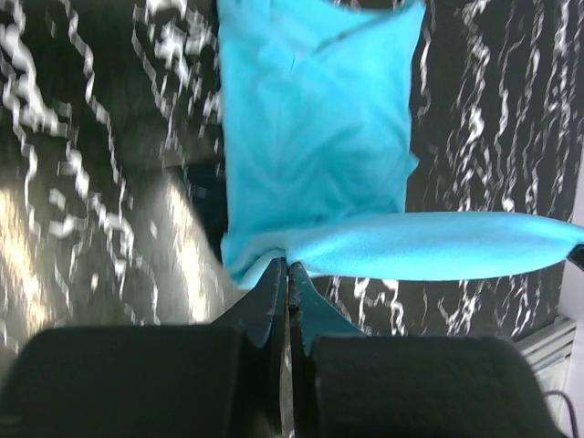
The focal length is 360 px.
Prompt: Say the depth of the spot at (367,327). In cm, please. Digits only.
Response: 8

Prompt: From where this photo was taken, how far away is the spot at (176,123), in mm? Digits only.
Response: 277

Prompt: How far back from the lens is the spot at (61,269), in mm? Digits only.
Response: 262

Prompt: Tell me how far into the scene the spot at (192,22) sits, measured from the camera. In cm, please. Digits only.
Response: 27

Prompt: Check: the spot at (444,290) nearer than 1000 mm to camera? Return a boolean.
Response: True

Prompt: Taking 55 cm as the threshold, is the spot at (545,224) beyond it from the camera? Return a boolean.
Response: False

